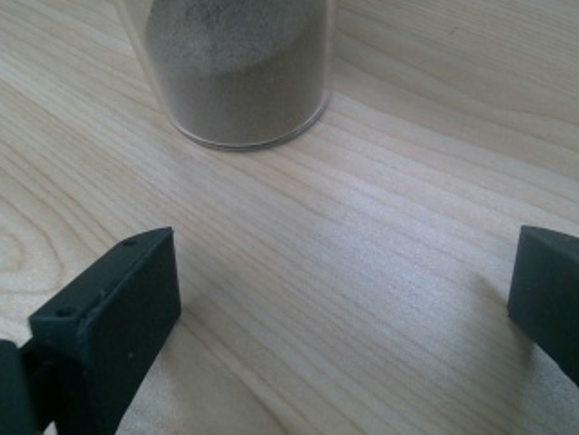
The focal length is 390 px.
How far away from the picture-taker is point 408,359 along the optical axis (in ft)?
0.294

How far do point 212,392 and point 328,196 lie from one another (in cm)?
5.8

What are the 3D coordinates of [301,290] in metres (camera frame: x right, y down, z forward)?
(0.003, 0.018, 0.099)

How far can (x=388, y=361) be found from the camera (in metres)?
0.090

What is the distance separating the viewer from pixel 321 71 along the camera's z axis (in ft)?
0.369

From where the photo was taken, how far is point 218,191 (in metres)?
0.115

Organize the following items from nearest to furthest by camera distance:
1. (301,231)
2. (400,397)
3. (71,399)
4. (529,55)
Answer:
(71,399) → (400,397) → (301,231) → (529,55)

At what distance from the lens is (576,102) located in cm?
12.6

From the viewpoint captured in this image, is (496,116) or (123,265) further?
(496,116)

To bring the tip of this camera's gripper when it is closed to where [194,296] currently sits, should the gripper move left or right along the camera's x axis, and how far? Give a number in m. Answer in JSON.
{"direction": "left", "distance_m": 0.037}

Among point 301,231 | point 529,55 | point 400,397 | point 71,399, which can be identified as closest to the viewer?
point 71,399

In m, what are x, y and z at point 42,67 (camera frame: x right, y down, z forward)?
(-0.089, -0.054, 0.145)

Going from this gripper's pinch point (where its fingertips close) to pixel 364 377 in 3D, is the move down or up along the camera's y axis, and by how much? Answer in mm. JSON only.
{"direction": "down", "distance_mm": 30}

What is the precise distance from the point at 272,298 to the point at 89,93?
0.098m

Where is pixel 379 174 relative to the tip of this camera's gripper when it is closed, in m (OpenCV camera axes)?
(0.013, -0.019, 0.003)

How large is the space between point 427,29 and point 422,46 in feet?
0.034

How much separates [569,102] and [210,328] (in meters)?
0.133

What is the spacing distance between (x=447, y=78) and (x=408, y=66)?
0.047 feet

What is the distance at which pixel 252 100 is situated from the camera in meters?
0.105

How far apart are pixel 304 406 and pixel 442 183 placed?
0.071m

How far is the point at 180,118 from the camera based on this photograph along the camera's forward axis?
0.118 metres

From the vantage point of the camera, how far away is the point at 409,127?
0.123 meters

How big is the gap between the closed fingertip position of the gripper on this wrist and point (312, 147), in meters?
0.030

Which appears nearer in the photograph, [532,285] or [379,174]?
[532,285]

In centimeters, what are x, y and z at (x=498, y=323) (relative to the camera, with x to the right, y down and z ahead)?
(5.1, 2.6, 9.3)

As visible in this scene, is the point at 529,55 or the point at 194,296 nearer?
the point at 194,296

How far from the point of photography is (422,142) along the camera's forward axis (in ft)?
0.395
